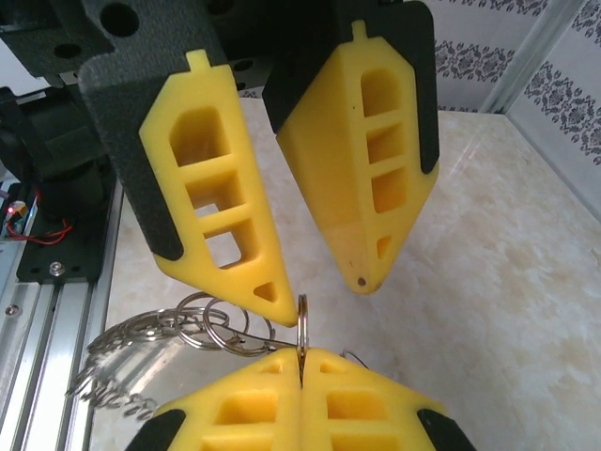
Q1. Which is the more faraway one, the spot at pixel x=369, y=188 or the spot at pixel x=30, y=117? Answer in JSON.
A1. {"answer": "spot at pixel x=30, y=117"}

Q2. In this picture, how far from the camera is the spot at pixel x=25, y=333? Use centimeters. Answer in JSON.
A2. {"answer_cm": 32.1}

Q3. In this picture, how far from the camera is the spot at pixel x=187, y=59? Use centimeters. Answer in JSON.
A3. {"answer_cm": 6.9}

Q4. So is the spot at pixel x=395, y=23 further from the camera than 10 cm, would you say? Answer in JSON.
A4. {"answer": false}

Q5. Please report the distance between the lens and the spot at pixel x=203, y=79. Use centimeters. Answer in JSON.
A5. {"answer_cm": 7.0}

